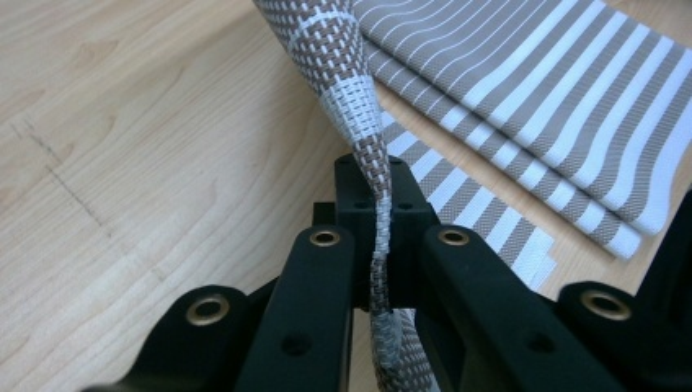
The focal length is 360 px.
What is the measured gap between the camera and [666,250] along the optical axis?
25.4cm

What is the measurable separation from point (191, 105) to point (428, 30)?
202 mm

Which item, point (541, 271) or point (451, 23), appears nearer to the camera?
point (541, 271)

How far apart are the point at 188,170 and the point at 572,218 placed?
273 mm

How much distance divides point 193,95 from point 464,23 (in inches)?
9.45

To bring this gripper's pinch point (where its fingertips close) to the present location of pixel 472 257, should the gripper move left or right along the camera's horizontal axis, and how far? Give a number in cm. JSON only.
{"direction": "right", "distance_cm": 2.2}

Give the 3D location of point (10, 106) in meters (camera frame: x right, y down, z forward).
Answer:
(-0.245, -0.065, 0.257)

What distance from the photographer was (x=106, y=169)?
9.61 inches

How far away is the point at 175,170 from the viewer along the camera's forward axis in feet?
0.814

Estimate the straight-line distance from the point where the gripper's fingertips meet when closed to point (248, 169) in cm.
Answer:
16.4

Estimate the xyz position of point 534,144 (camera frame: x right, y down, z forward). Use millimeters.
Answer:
(135, -37, 252)

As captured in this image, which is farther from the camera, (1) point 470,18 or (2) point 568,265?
(1) point 470,18

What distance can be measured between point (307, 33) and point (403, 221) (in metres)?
0.057

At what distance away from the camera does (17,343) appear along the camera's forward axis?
19.8cm

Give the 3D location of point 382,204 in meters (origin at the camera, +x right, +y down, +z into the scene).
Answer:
(0.010, 0.002, 0.096)

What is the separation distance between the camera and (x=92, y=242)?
0.733 feet

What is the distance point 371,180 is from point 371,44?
0.751 feet

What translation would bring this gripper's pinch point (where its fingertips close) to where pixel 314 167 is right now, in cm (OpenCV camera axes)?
(-2.8, -1.6, 15.0)

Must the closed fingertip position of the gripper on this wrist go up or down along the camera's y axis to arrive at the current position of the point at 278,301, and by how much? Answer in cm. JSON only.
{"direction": "down", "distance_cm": 2.3}

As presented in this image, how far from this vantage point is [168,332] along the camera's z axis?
57 millimetres

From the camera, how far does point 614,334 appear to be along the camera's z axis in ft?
0.185

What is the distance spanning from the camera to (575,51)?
0.311 metres

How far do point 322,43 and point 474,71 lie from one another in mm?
220

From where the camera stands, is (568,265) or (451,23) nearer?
(568,265)

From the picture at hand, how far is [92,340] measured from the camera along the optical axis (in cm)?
20.1
